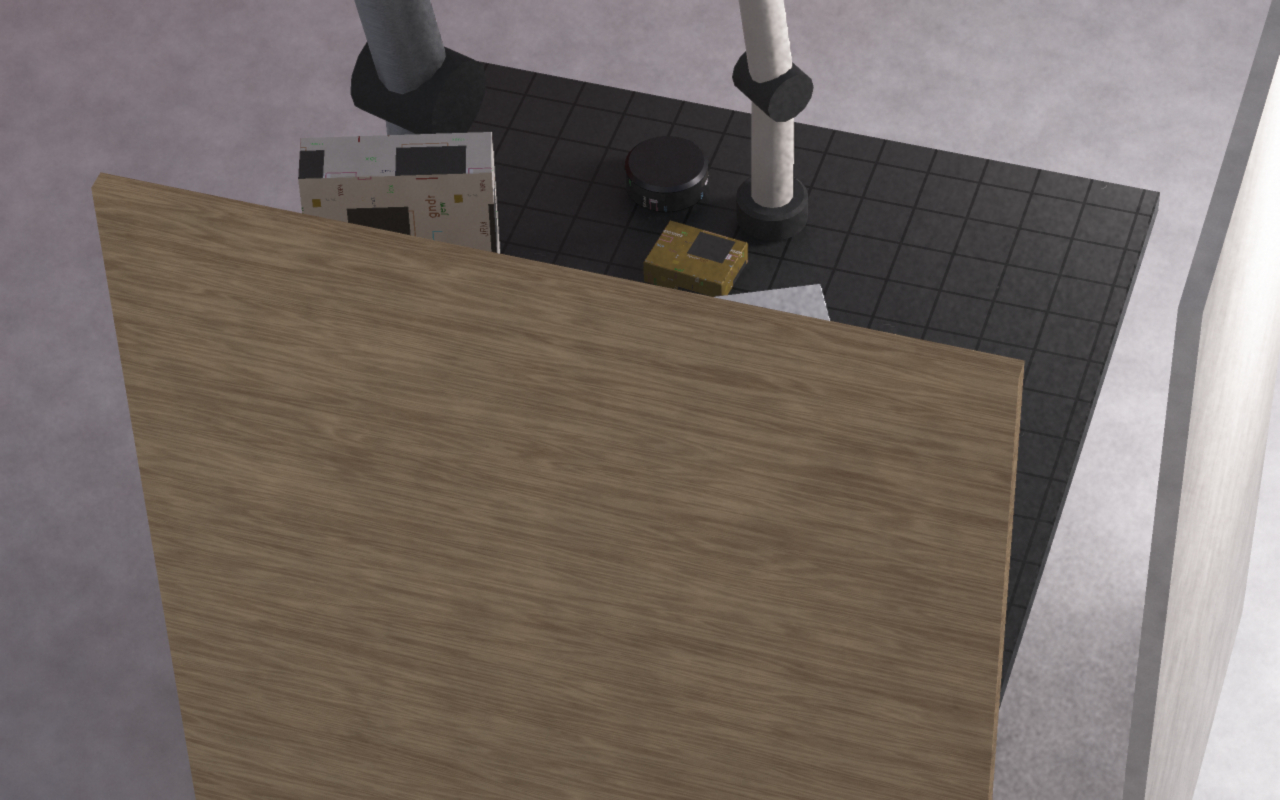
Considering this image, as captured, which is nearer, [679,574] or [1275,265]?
[679,574]

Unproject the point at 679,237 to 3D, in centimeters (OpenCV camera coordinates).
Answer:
(3.9, -16.2, 377.9)

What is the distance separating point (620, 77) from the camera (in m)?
4.93

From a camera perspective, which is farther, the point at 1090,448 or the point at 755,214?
the point at 1090,448

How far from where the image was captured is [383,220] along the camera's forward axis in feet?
11.45

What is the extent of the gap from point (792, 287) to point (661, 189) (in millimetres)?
204

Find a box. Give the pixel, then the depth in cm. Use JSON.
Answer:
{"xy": [695, 261], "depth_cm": 375.5}

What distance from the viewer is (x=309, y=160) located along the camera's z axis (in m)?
3.47

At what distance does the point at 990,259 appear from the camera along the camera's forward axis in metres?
3.79

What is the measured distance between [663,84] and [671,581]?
170.1cm

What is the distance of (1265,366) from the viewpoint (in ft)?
12.50

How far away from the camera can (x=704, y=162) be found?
12.615ft

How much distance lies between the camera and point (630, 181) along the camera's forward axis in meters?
3.84

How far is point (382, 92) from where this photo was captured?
3.67m

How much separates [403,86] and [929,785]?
2.781 ft

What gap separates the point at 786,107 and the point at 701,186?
183mm

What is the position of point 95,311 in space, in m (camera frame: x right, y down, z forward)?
(-0.668, -0.109, 4.648)
